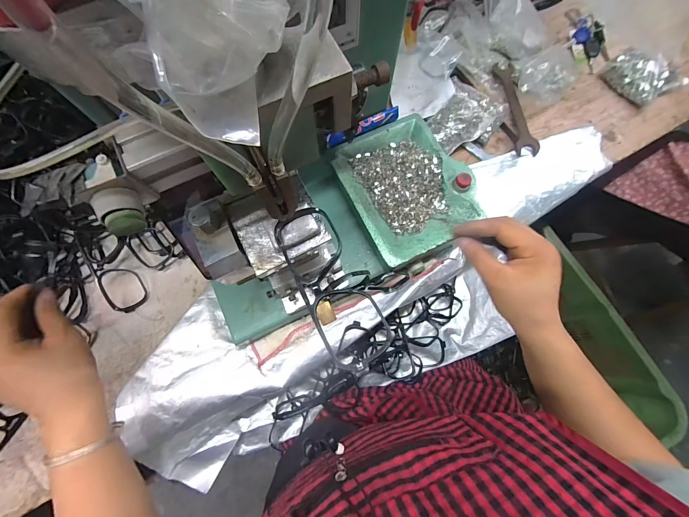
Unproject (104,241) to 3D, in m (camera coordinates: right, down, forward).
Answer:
(-0.387, -0.027, 0.468)

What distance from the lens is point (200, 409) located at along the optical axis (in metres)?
0.38

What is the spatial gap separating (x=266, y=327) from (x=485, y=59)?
2.067 feet

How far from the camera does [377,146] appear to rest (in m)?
0.43

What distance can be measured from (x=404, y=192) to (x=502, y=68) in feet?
1.31

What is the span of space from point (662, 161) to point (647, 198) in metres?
0.15

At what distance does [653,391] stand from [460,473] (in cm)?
149.5

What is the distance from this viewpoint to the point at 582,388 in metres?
0.28

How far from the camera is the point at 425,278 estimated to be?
43.5 centimetres

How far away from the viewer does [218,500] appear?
1080 mm

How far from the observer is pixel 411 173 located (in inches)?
16.14

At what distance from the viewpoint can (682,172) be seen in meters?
1.14

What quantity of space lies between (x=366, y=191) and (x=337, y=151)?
0.07m

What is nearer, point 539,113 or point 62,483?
point 62,483

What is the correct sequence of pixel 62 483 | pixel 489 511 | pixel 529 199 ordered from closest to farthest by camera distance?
pixel 489 511
pixel 62 483
pixel 529 199

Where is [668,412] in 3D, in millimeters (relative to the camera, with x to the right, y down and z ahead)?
(1332, 634, 1190)

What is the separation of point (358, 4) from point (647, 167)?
1.51 m

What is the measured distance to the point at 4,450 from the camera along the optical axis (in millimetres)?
389

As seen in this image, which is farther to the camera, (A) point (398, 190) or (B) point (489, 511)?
(A) point (398, 190)

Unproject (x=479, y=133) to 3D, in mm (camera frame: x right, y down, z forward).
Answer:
(239, -221, 514)

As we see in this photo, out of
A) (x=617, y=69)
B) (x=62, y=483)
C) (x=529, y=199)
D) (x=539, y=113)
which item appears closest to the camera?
(x=62, y=483)

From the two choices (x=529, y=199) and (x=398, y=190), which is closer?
(x=398, y=190)

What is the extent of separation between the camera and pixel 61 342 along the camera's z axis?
0.29 m
